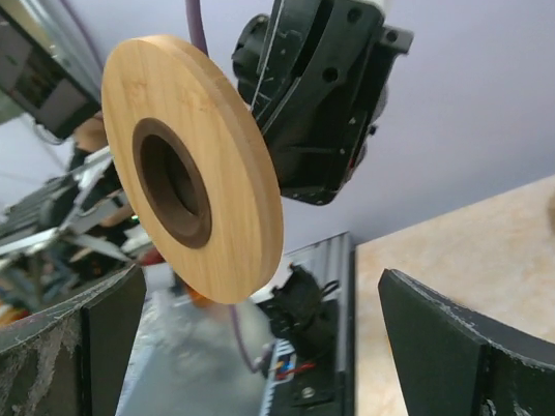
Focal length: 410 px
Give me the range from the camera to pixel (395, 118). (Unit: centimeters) 75.1 cm
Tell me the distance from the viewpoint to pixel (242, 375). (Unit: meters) 0.672 m
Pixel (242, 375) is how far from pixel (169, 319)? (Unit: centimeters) 26.9 cm
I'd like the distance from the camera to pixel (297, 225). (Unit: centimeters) 90.2 cm
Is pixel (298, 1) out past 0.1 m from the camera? Yes
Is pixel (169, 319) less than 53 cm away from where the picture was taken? No
